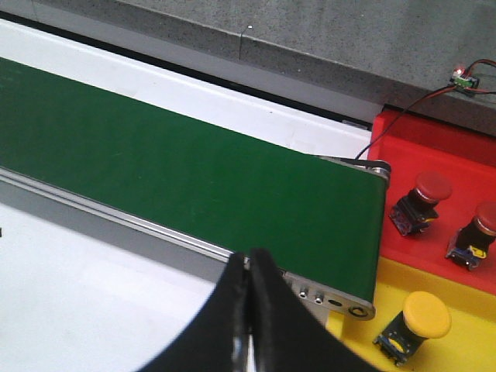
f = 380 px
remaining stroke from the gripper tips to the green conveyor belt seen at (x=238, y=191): 254 mm
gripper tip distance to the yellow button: 251 mm
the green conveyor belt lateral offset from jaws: left: 12 mm
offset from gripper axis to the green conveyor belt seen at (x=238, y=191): left: 12 mm, down: 77 mm
